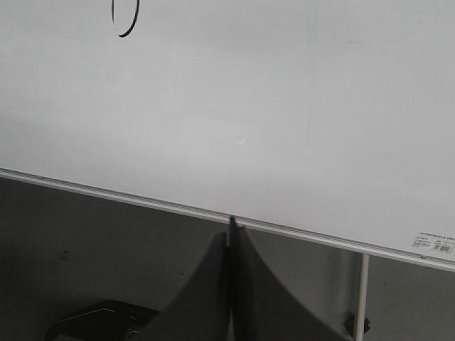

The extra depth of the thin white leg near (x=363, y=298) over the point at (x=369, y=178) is 52.6 cm.
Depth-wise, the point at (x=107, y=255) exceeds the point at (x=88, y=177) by 61.3 cm.
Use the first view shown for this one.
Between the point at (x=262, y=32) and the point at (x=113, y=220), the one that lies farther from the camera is the point at (x=113, y=220).
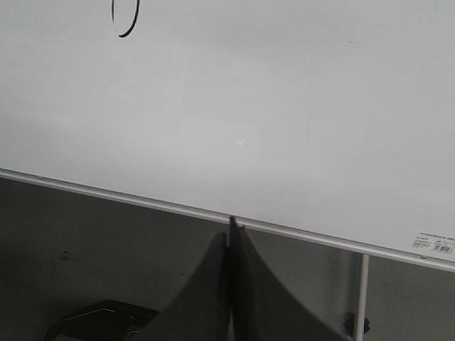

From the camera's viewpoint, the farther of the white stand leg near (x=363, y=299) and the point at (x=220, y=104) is the white stand leg near (x=363, y=299).
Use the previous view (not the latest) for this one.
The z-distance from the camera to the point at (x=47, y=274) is 108.9 cm.
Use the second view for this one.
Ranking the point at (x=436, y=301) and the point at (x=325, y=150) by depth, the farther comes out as the point at (x=436, y=301).
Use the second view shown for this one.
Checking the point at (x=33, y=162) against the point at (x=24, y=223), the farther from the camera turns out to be the point at (x=24, y=223).
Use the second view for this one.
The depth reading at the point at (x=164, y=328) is 6.4 cm.
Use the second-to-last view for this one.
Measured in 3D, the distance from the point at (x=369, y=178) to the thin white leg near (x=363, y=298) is 65.3 cm.
